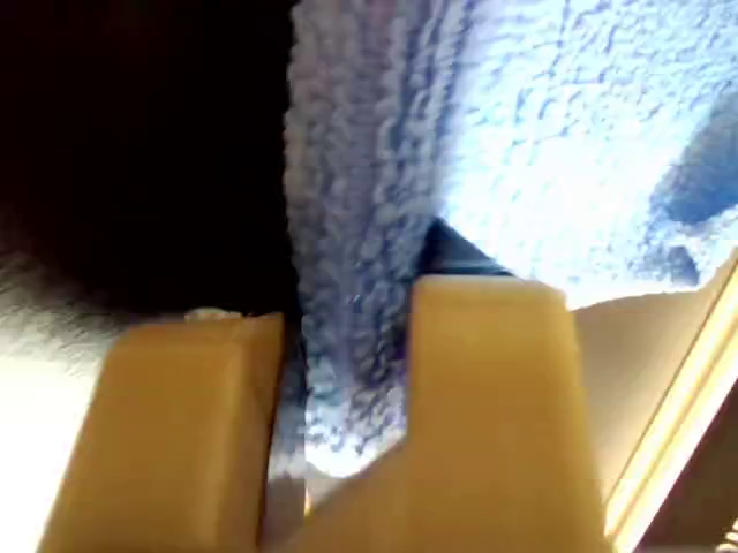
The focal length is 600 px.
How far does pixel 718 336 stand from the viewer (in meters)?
0.301

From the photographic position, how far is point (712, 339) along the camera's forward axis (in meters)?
0.300

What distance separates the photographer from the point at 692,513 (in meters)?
0.419

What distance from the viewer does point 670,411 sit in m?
0.322

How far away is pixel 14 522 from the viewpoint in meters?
0.136

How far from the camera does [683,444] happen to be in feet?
1.121

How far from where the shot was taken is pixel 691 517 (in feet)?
1.377

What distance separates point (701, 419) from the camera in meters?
0.334

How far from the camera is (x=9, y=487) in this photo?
0.130m
